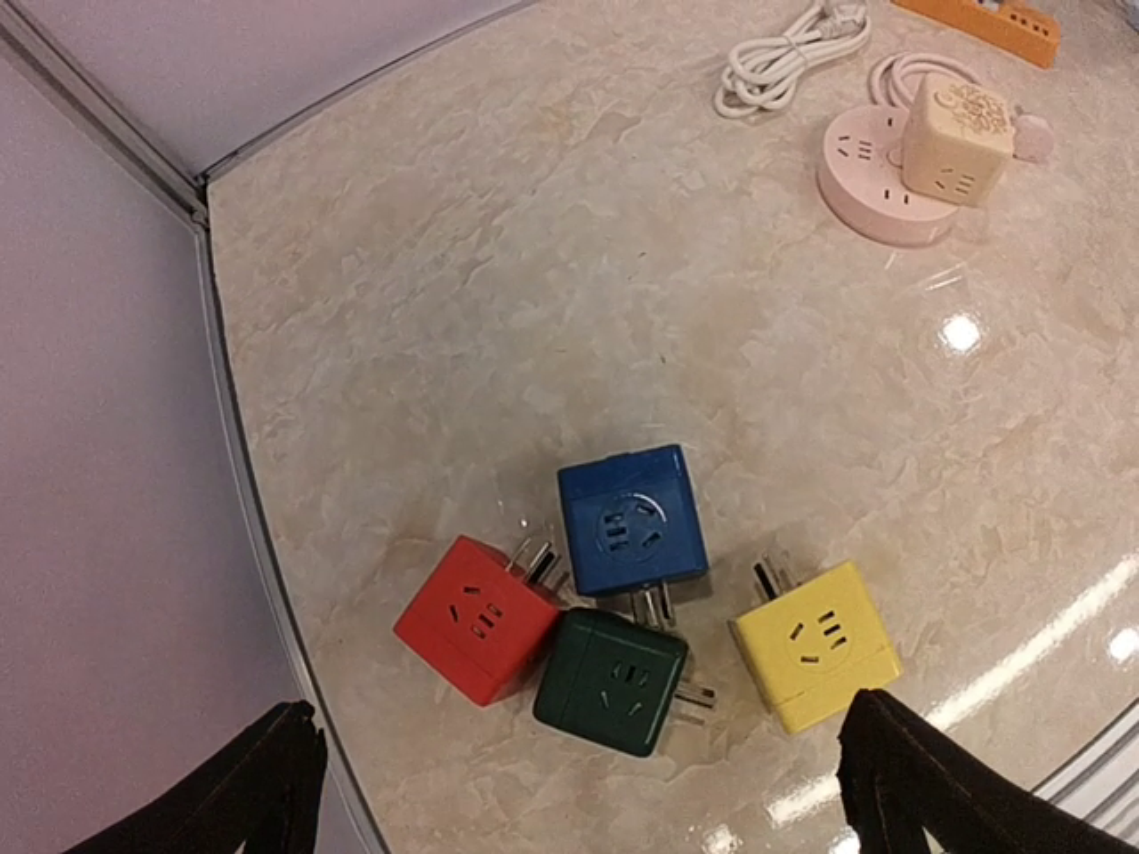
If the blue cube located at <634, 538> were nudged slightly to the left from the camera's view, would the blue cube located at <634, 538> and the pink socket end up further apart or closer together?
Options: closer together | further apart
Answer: further apart
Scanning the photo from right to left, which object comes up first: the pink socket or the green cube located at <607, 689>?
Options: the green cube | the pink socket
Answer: the pink socket
